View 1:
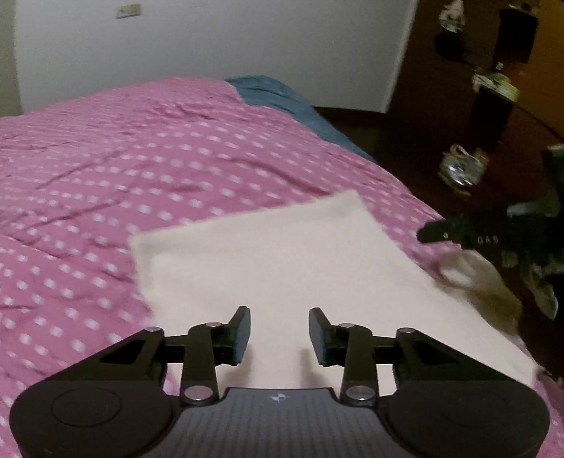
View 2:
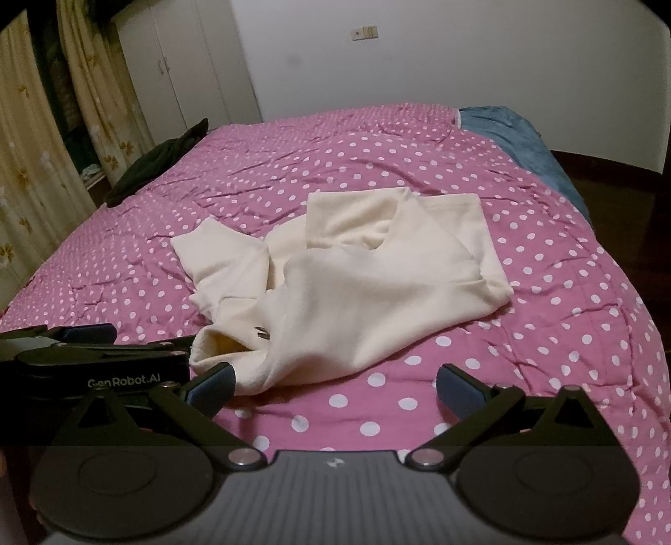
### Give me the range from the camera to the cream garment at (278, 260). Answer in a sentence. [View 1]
I'd estimate 26.2 cm.

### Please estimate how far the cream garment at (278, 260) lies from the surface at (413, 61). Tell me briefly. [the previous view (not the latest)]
Looks like 276.0 cm.

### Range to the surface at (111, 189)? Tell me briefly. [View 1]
26.9 cm.

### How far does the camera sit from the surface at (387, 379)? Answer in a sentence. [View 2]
It's 17.0 cm away.

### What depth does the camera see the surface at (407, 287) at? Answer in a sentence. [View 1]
The surface at (407, 287) sits about 26.3 cm away.

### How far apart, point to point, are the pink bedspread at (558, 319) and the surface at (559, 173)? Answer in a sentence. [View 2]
My estimate is 54.0 cm.

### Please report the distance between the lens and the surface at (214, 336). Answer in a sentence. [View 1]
The surface at (214, 336) sits about 9.9 cm away.

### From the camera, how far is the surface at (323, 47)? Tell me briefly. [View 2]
Estimated at 163.9 cm.

